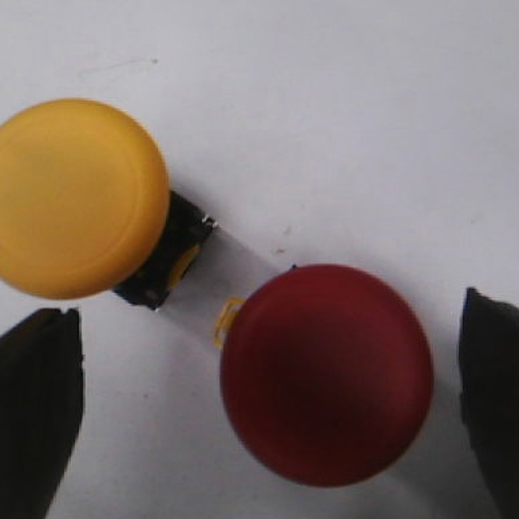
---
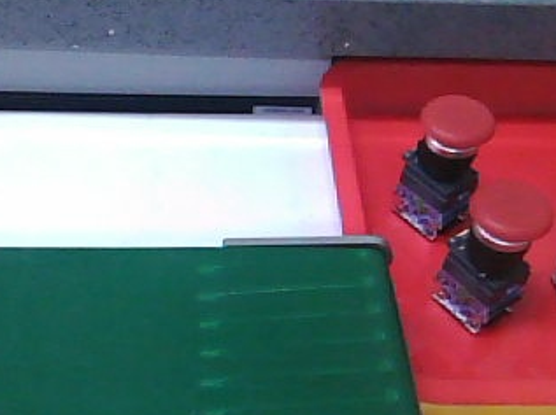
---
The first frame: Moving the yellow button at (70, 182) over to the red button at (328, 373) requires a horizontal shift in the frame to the right.
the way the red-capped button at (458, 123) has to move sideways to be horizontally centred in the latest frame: left.
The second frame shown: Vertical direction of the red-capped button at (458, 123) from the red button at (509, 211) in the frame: up
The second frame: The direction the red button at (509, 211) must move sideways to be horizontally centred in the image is left.
